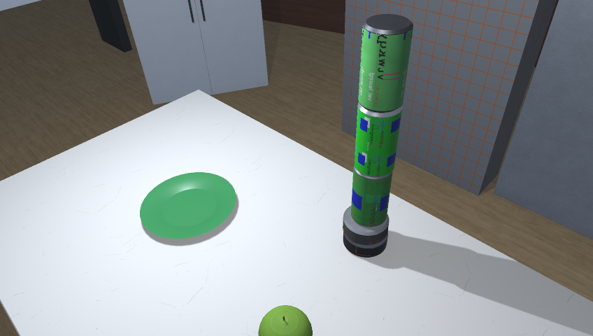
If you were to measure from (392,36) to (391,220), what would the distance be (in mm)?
442

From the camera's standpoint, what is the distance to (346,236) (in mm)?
800

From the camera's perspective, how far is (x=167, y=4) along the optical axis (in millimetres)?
2221

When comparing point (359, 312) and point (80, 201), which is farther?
point (80, 201)

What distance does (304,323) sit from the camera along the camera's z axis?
63.8 cm

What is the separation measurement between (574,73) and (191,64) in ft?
6.11

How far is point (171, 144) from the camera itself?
1122 mm

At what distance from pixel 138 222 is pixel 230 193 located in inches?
7.96

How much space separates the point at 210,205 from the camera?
93.2 cm

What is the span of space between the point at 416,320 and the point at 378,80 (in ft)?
1.31

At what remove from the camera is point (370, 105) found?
61.3cm

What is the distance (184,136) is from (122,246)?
1.259 feet

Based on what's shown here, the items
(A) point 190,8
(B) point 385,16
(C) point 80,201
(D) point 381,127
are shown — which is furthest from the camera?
(A) point 190,8

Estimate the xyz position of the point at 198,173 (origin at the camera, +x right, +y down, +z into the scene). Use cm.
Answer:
(-22.8, 1.2, 100.0)

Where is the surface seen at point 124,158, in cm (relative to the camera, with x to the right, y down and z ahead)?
(-43.6, -2.4, 108.3)

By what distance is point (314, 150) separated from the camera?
213.3 cm

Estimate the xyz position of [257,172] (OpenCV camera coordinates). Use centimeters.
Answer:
(-9.2, 1.1, 101.8)

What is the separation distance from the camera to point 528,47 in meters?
1.44

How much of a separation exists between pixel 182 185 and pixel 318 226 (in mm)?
333

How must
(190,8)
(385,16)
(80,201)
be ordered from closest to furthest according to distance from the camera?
1. (385,16)
2. (80,201)
3. (190,8)

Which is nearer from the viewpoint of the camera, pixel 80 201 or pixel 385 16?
pixel 385 16

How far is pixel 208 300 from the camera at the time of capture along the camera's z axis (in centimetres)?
75.2
